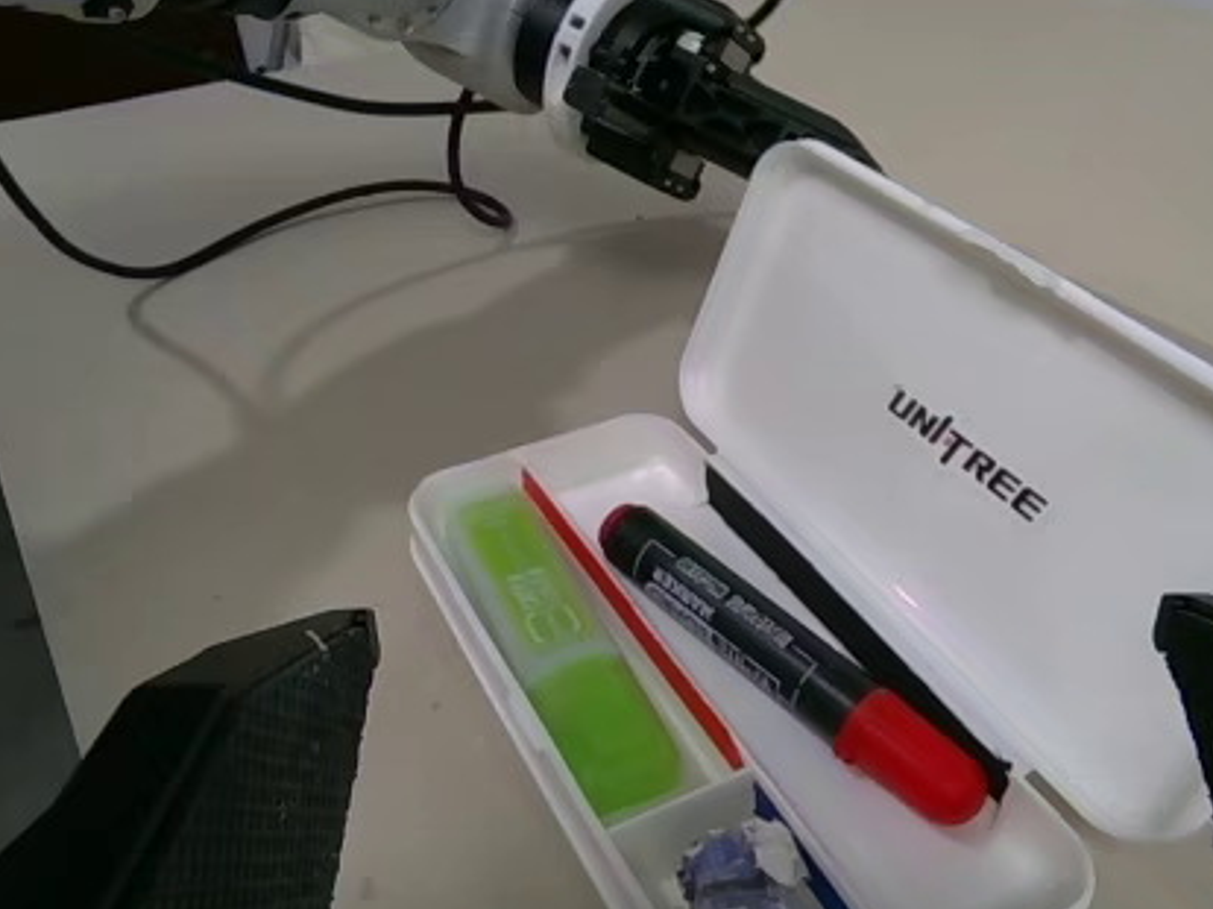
[request] If a cloth is pulled across the picture starting from the left edge, which gets covered first: the green marker located at (599, 716) or the red marker located at (880, 737)?
[reply] The green marker.
[request] If we want the red marker located at (880, 737) and the green marker located at (599, 716) less likely to touch, which way should the red marker located at (880, 737) be nudged sideways in the picture, right or left?
[reply] Right.
